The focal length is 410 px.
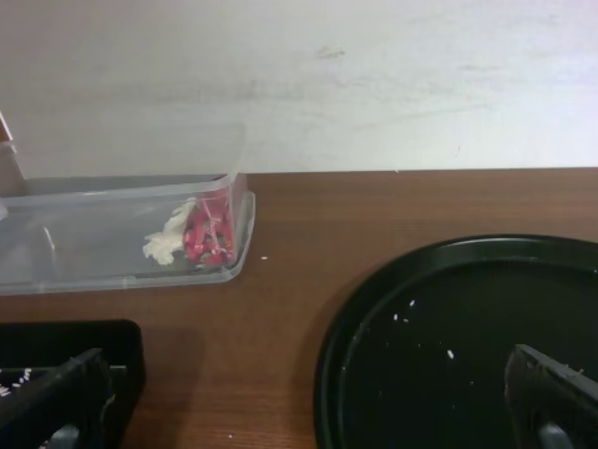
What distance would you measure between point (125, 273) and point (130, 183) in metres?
0.278

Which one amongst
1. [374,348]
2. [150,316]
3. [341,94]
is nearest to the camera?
[374,348]

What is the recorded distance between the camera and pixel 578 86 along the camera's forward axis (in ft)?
1.705

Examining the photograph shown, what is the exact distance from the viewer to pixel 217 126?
0.610 metres

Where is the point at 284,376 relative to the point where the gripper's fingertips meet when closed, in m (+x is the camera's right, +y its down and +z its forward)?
(-0.013, 0.080, 0.208)

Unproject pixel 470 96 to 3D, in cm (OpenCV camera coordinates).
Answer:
(23.4, -17.5, 54.4)

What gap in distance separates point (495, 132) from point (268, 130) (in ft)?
1.070

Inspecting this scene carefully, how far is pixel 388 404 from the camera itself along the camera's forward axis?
270 millimetres

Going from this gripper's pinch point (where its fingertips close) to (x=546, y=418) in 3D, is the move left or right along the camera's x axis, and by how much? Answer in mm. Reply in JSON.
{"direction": "right", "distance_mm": 48}

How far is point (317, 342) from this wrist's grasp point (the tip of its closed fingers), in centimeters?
24.2

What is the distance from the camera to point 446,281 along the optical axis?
0.375 metres

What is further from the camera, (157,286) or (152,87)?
(152,87)

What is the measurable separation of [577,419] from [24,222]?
439 millimetres

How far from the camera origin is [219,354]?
325mm

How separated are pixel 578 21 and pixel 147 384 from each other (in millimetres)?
616

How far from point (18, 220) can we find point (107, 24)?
31.9 centimetres

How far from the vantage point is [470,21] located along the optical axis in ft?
1.636

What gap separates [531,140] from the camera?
1.847 ft

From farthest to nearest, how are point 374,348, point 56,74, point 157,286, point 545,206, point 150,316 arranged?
point 56,74
point 545,206
point 157,286
point 150,316
point 374,348

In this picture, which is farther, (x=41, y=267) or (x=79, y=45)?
(x=79, y=45)

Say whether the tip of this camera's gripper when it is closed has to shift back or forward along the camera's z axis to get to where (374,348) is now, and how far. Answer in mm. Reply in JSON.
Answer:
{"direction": "forward", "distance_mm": 218}

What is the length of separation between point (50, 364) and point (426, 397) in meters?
0.289

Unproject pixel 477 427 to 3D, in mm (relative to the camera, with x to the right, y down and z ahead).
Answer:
(114, 129, 252)

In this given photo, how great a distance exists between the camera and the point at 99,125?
0.633 meters

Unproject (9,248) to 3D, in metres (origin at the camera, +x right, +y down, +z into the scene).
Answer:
(-0.281, 0.024, 0.398)

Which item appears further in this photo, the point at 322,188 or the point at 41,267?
the point at 322,188

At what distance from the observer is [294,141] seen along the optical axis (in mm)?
606
